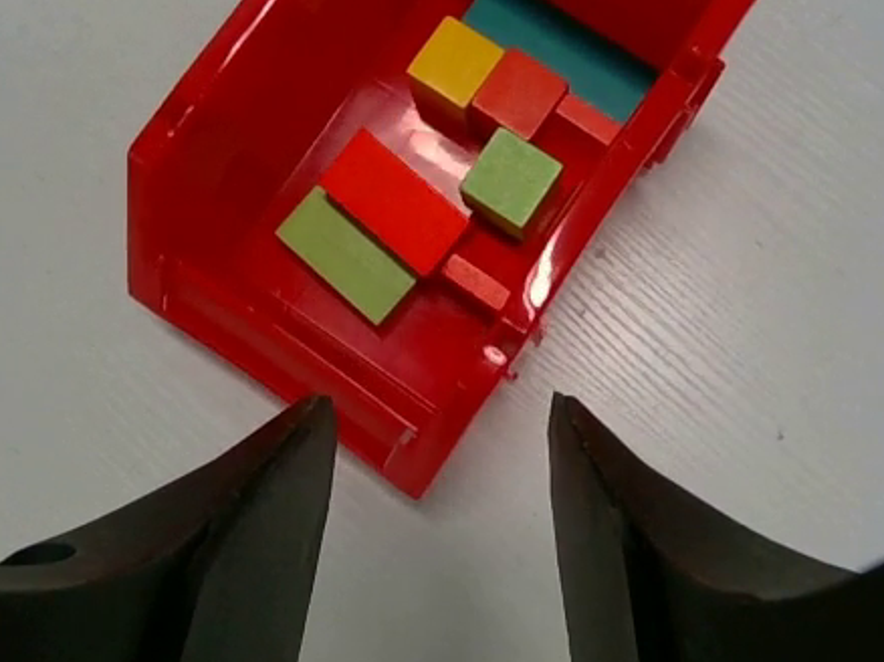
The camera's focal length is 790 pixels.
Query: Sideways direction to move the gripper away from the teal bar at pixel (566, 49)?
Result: left
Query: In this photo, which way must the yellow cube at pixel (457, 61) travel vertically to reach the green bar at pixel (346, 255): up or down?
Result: down
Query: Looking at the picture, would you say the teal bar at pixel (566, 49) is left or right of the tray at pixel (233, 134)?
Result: right
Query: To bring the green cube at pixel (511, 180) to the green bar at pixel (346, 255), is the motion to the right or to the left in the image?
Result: left
